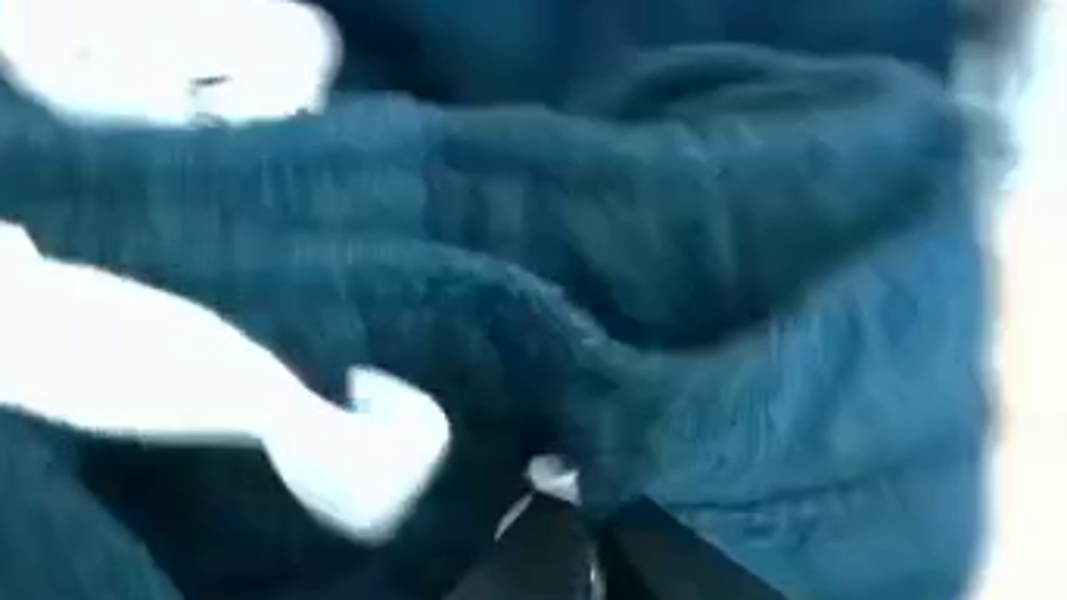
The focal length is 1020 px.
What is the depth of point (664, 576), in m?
0.082
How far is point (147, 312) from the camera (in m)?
0.115
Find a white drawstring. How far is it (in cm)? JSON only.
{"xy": [116, 349], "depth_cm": 11.3}
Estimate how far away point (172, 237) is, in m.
0.121
